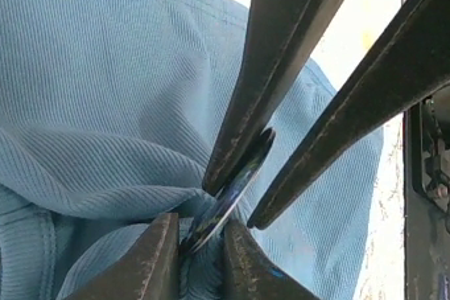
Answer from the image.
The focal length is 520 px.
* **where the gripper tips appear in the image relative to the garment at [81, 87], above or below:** below
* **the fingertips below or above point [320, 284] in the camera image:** above
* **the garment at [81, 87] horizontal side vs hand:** left
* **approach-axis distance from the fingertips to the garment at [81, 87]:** 87 millimeters
